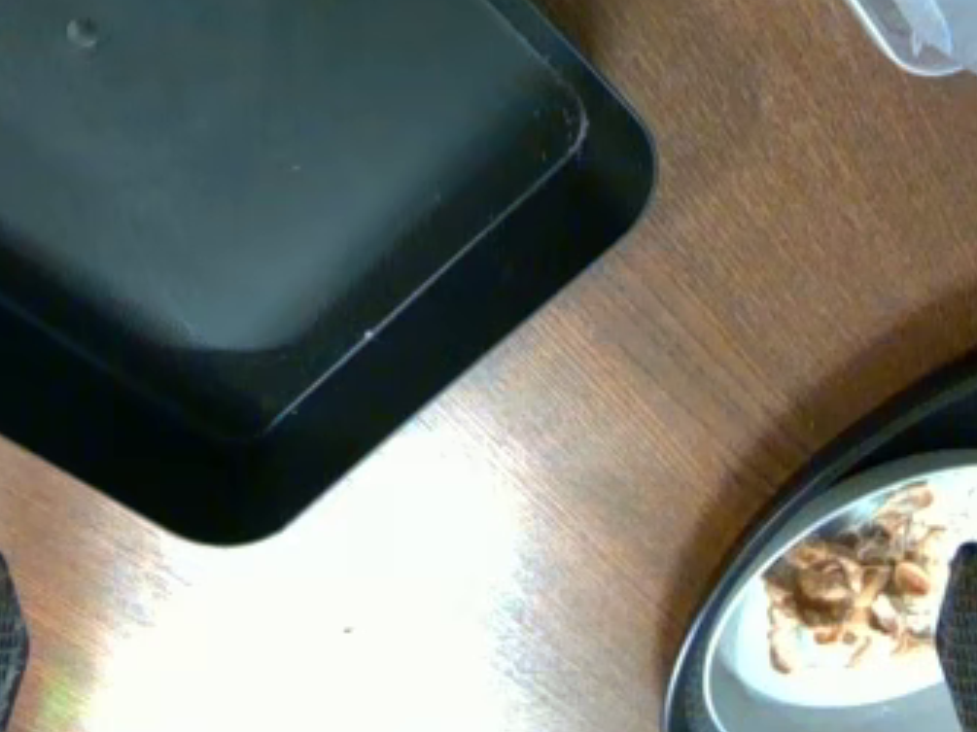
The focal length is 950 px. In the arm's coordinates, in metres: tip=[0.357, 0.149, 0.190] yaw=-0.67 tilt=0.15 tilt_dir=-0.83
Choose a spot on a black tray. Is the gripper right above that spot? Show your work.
Black tray: pixel (56, 62)
Where the gripper would land: (382, 60)
Offset right in the image ~ -0.089 m
Offset up in the image ~ 0.002 m
Image right, in the arm's axes = (cos(yaw), sin(yaw)) = (cos(-0.67), sin(-0.67)) = (0.784, -0.621)
Image up, in the arm's axes = (-sin(yaw), cos(yaw)) = (0.621, 0.784)
Move = offset right * image right + offset up * image up = -0.089 * (0.784, -0.621) + 0.002 * (0.621, 0.784) = (-0.069, 0.057) m
Goal = tip + move = (0.357, 0.149) + (-0.069, 0.057) = (0.288, 0.206) m
Distance to move = sqrt((-0.069)**2 + 0.057**2) = 0.089 m
Lined up (within 0.02 m)? 0.089 >= 0.02, so no
